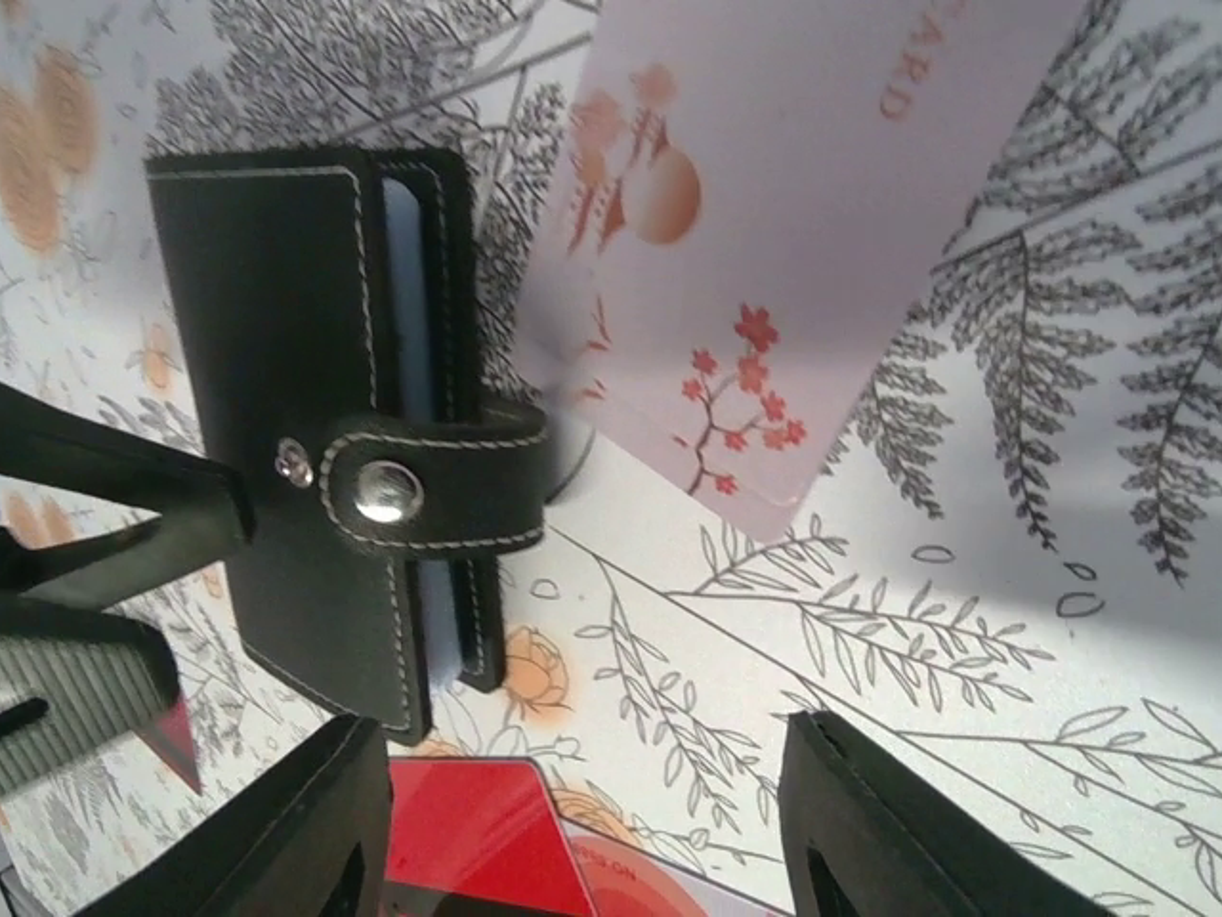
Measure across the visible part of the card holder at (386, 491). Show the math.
Physical size ≈ 9.9 cm
Edge pixels: (315, 149), (431, 719)
Size in pixels = √((431 − 315)² + (719 − 149)²) = 582 px
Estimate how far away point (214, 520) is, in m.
0.15
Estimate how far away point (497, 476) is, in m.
0.12
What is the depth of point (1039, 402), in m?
0.09
